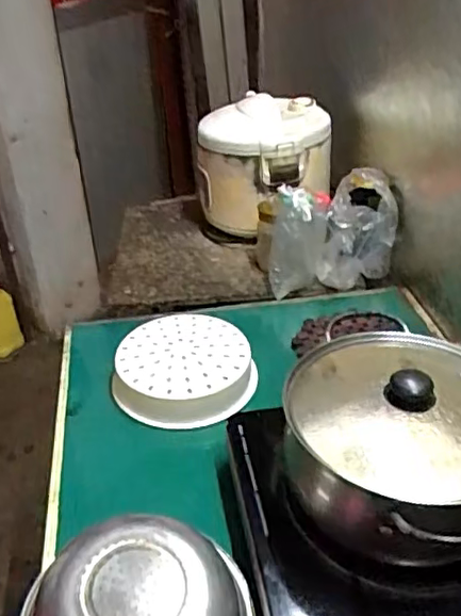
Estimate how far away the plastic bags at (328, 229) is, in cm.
111.2
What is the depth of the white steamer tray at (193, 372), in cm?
91.7
